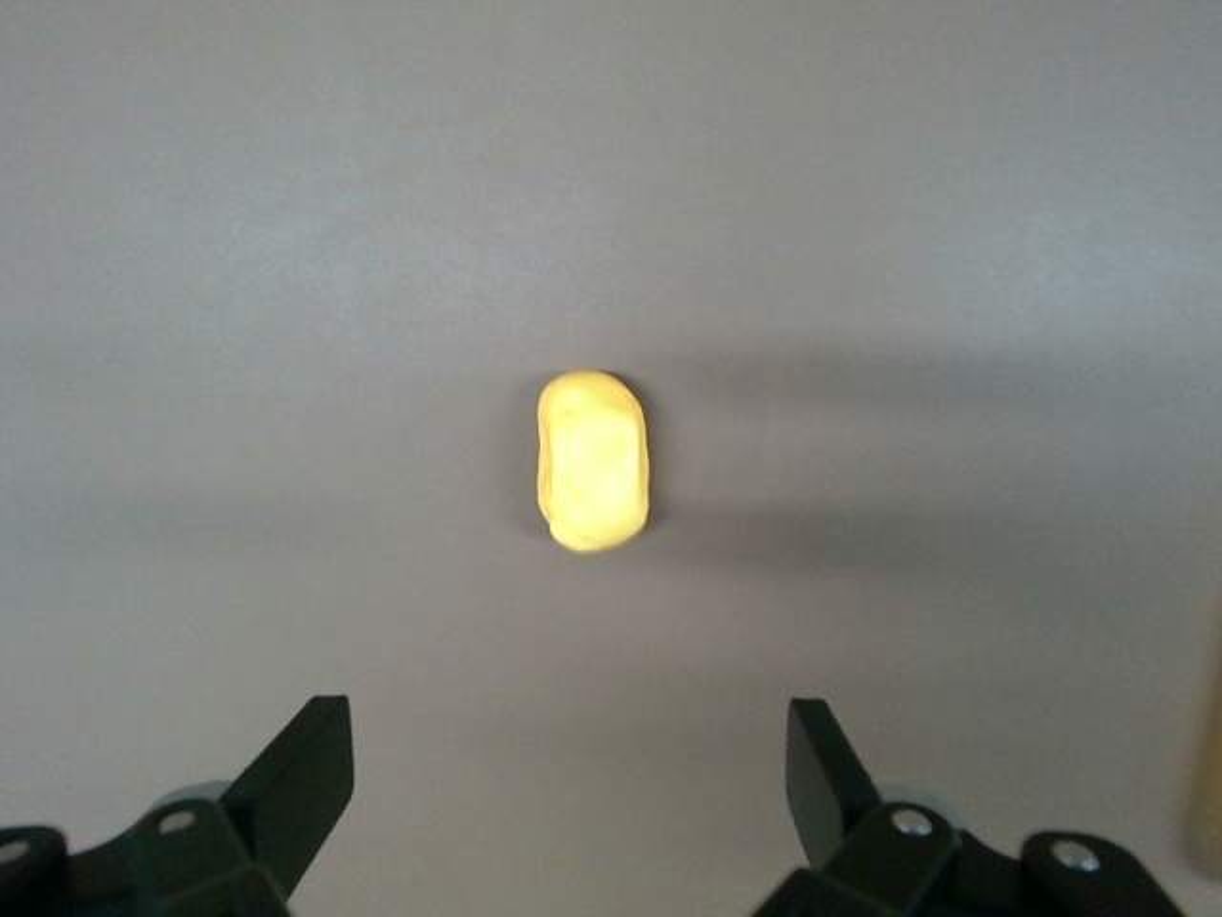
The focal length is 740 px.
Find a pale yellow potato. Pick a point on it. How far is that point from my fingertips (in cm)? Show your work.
Where the fingertips would meet: at (570, 746), depth ≈ 16.4 cm
Pale yellow potato: at (592, 421), depth ≈ 34.0 cm
Forward = object depth - fingertip depth = 34.0 - 16.4 = 17.6 cm
Right of the fingertips ≈ -0.1 cm
Down from the fingertips ≈ -8.3 cm
Total distance = sqrt(forward^2 + right^2 + down^2) = sqrt(17.6^2 + (-0.1)^2 + (-8.3)^2) = 19.5 cm
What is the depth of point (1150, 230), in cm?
36.1
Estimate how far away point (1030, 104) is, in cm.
35.2
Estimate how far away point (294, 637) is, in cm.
42.4
